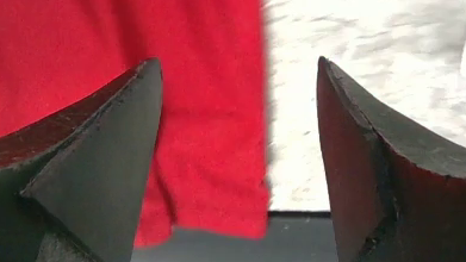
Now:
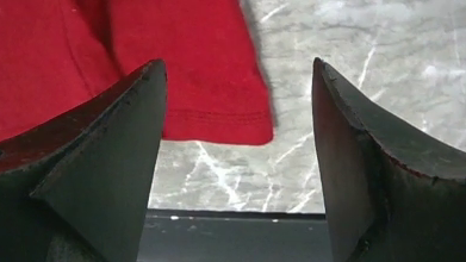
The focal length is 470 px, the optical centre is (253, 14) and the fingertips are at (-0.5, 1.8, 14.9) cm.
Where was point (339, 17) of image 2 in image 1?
[325, 10]
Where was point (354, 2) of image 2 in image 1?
out of view
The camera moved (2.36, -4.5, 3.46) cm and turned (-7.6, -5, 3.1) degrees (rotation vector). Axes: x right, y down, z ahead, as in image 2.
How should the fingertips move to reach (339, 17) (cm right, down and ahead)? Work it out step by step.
Match in image 1: (325, 10)
Lens distortion: small
With the camera's turn undone = (325, 10) rotated by (7.6, 5, -3.1) degrees = (367, -59)
Disparity in y = -59 − 17 = -76 px
Pixels from centre = -59 − 14 = -73 px
Depth = (focal length × move down − pixels from centre × move ahead) ÷ disparity = (470 × (-4.5) − (-73) × 3.46) ÷ (-76) = (-2115 − (-252.58)) ÷ (-76) = -1862.42 ÷ (-76) = 24.5 cm
Right of the camera = (x − centre x) × depth ÷ focal length = (339 − 253) × 24.5 ÷ 470 = 4.5 cm
Down from the camera = (y − centre y) × depth ÷ focal length = (17 − 14) × 24.5 ÷ 470 = 0.2 cm
From the fingertips = (right, down, depth) − fingertips = (4.5, 0.2, 24.5) − (-0.5, 1.8, 14.9) = (5.0, -1.6, 9.6) cm
Between the fingers? no
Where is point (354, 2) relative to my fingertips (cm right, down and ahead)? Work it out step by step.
Match in image 1: out of view, so can't triangulate
Estimated depth ≈ 24.4 cm
Right of the camera = (x − centre x) × depth ÷ focal length = (354 − 253) × 24.4 ÷ 470 = 5.2 cm
Down from the camera = (y − centre y) × depth ÷ focal length = (2 − 14) × 24.4 ÷ 470 = -0.6 cm
From the fingertips = (right, down, depth) − fingertips = (5.2, -0.6, 24.4) − (-0.5, 1.8, 14.9) = (5.7, -2.4, 9.5) cm
Between the fingers? no
